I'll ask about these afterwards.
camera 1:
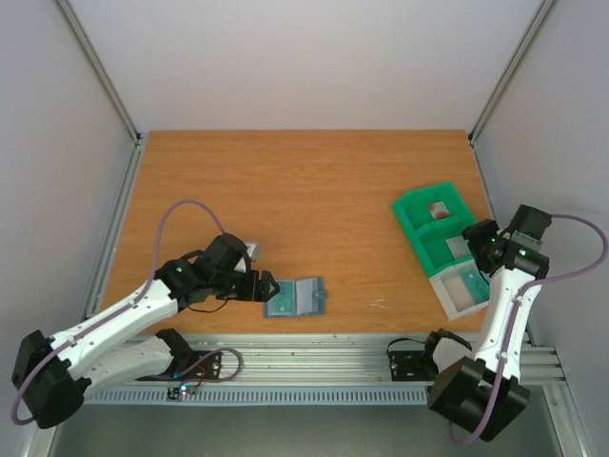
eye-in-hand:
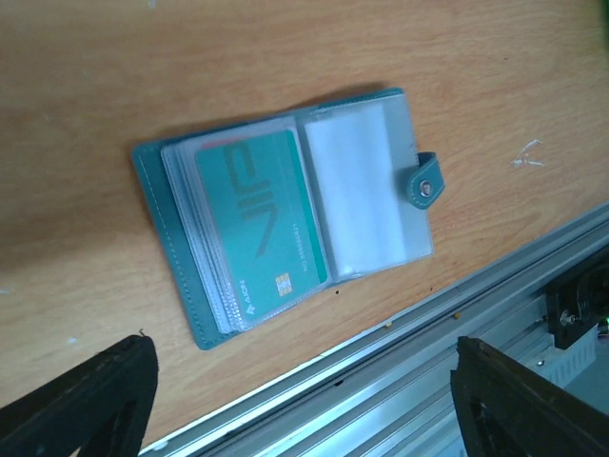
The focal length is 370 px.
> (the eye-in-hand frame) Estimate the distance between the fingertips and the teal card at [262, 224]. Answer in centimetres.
9.7
